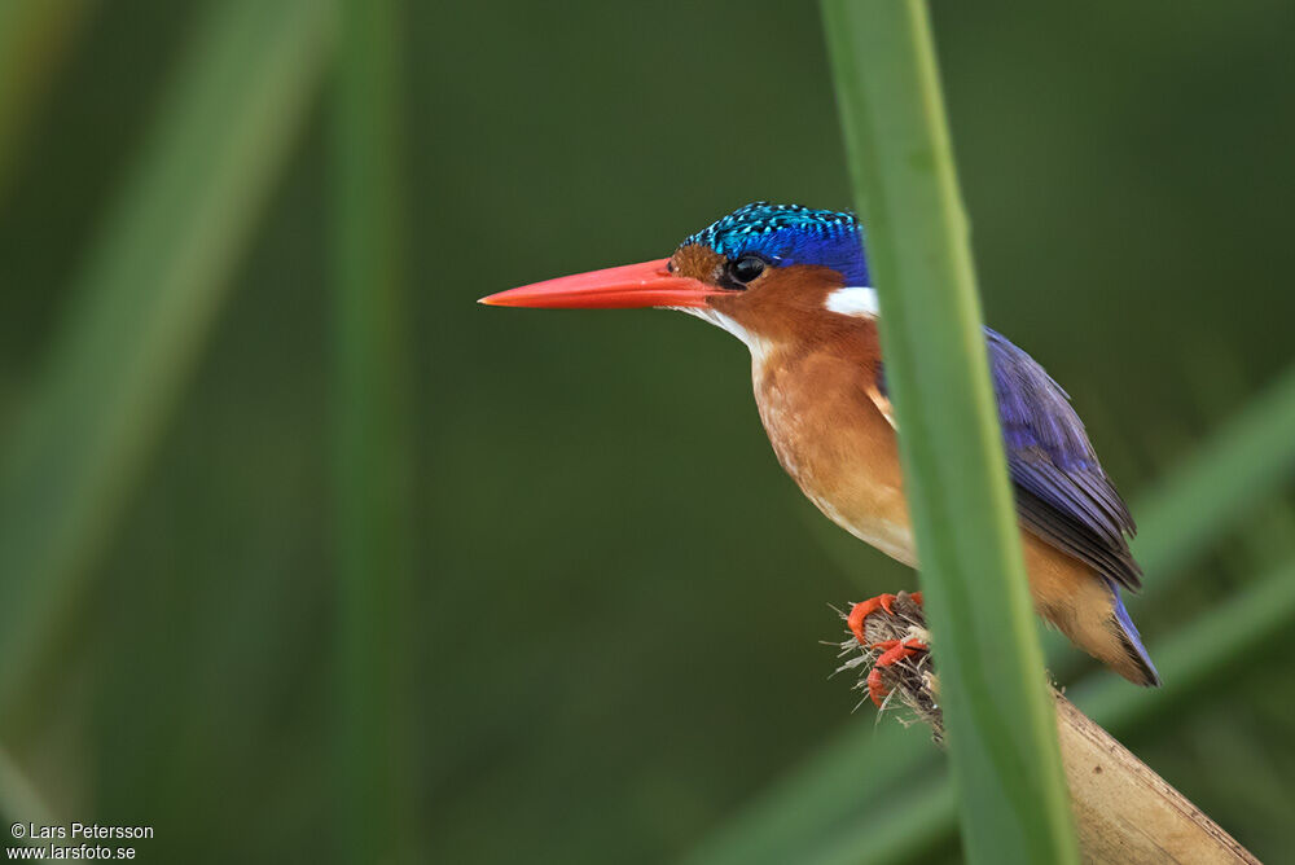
Between the malachite kingfisher @ x=854, y=415 and the surface at x=966, y=448, the distance is 98 millimetres.
Along the camera's viewing axis, the malachite kingfisher @ x=854, y=415 is 332 millimetres out.
The depth of the surface at x=966, y=448 is 233 millimetres.
Comparing the surface at x=1008, y=598 and the surface at x=371, y=554, the more distant object is the surface at x=371, y=554.
The distance from the camera to the surface at x=926, y=510 comes out to 235 millimetres.
Measured point to point, the surface at x=371, y=554 and the surface at x=1008, y=598 are 166 millimetres apart.
